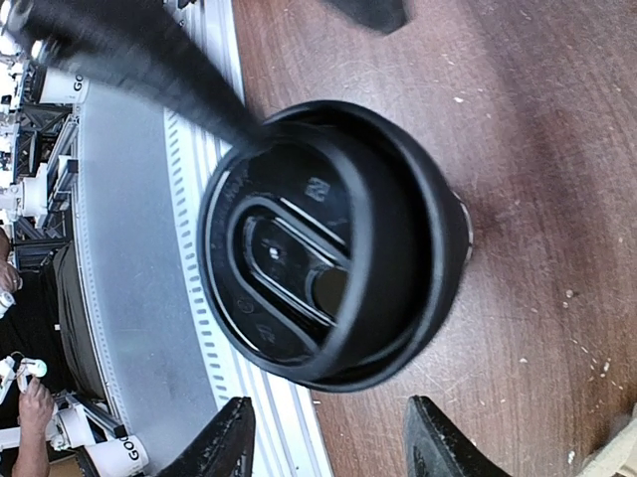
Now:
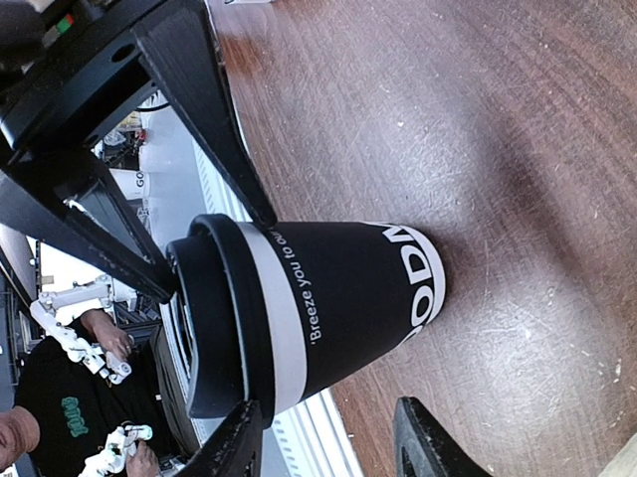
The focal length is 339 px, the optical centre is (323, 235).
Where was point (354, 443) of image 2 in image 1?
[319, 410]
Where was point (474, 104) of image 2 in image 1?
[542, 111]
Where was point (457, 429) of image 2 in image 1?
[447, 405]
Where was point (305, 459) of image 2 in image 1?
hidden
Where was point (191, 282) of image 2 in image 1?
moved
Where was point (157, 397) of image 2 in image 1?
[56, 326]
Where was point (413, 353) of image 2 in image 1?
hidden
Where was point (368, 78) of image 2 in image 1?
[431, 42]
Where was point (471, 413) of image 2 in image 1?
[466, 391]
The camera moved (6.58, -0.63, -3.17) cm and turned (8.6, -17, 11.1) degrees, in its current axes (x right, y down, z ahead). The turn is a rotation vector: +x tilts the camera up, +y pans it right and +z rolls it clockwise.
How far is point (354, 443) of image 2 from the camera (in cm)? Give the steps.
In image 1: (319, 410)
Lens distortion: too large to triangulate
Depth ≈ 23.0 cm
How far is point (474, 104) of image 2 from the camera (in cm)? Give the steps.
In image 1: (542, 111)
Lens distortion: too large to triangulate
Depth ≈ 14.8 cm
